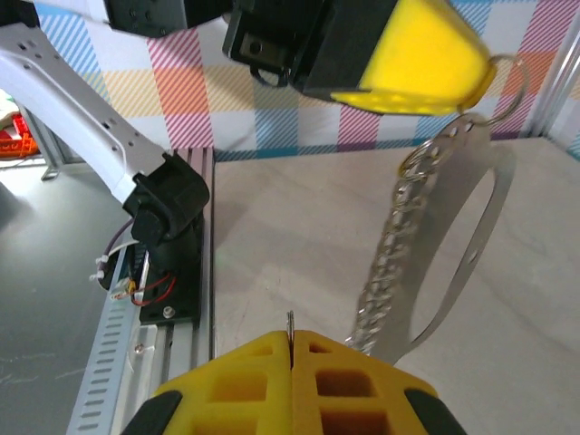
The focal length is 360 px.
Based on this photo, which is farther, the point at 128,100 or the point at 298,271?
the point at 128,100

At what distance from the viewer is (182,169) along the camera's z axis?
0.41 m

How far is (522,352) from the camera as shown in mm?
388

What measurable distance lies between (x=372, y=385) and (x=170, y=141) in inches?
28.45

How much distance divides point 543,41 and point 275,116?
544 millimetres

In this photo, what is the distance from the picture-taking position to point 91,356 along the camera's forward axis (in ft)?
1.27

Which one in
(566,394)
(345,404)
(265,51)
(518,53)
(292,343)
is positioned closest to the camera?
(345,404)

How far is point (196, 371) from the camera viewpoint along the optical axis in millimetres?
72

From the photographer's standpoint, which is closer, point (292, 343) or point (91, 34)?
point (292, 343)

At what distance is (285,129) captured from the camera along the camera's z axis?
28.83 inches

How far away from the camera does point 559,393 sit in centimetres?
35.5

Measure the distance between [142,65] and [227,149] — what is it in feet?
0.72

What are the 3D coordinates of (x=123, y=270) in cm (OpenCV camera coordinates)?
(-22.1, 7.0, 48.3)

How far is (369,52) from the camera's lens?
127mm

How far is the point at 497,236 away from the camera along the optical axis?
528 mm

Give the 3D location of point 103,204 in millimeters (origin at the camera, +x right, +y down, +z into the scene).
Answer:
(-303, -24, 590)

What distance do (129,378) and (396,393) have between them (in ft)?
1.25
